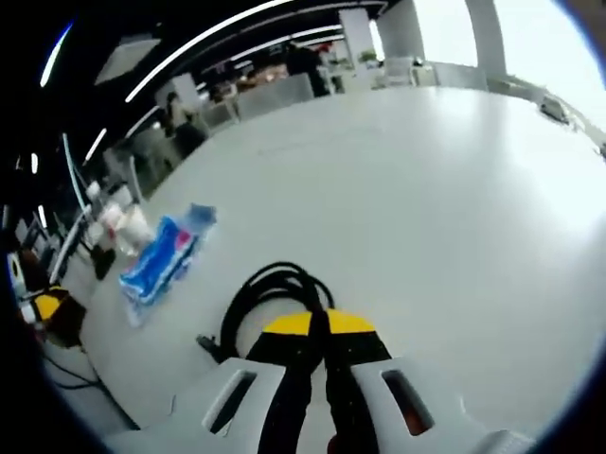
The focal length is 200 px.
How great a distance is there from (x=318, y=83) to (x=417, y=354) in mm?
2805

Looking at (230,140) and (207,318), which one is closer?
(207,318)

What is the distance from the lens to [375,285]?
15.2 centimetres

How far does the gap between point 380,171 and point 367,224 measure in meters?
0.103

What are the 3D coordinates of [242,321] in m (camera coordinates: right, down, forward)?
(-0.061, 0.088, 0.156)

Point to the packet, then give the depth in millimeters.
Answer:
[163,257], 219 millimeters

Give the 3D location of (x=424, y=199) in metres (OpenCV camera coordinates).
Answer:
(0.130, -0.026, 0.204)

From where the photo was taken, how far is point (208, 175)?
1.475 ft

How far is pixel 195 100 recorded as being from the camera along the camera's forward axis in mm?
2685

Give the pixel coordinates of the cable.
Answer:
[258, 295]

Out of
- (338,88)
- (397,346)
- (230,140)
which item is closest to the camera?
(397,346)

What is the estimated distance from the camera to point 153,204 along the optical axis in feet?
1.520

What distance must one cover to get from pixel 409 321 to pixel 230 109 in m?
2.891

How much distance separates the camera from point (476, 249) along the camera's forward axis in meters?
0.140

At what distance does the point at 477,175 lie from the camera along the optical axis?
0.205 metres

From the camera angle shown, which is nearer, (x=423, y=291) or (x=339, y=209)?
(x=423, y=291)

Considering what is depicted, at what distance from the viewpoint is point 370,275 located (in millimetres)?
159

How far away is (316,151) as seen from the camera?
361 mm

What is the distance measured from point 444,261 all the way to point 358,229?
0.092m
